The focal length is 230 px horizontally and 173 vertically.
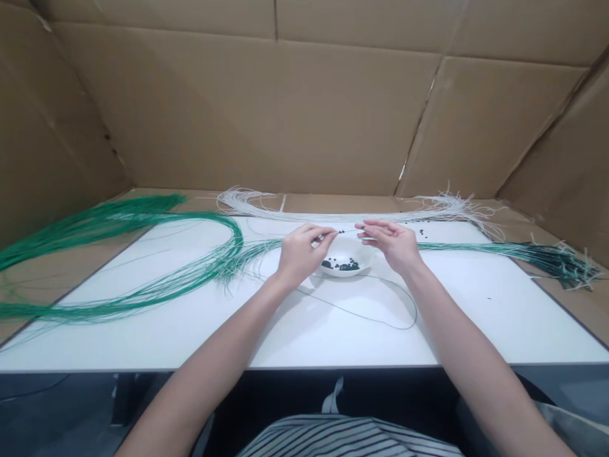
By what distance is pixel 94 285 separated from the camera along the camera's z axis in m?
0.391

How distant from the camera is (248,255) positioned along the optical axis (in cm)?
45.1

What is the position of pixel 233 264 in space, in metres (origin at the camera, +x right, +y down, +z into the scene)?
(-0.123, 0.085, 0.427)

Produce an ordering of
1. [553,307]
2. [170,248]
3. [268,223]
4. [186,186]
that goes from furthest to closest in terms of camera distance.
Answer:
[186,186] → [268,223] → [170,248] → [553,307]

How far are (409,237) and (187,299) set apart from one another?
1.149 feet

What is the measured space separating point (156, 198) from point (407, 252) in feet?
2.087

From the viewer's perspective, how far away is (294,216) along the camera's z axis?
1.941ft

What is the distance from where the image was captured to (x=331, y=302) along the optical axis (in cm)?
35.5

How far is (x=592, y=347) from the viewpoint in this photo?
0.894 ft

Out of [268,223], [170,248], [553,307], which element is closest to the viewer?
[553,307]

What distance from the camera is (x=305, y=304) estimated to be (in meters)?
0.356

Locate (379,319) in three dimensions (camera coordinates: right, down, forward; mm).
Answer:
(109, 173, 323)

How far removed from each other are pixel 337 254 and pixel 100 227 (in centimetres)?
48.7

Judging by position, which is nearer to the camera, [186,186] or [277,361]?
[277,361]

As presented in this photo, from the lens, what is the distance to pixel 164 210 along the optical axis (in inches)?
23.95

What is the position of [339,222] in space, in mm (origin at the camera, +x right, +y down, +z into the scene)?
(86, -19, 557)

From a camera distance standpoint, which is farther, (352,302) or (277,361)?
(352,302)

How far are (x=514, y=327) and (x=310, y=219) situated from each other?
45.1 cm

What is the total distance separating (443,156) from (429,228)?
0.287 metres

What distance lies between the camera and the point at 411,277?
30.6 centimetres

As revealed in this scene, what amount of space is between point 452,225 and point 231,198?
0.595 meters

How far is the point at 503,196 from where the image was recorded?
688 mm
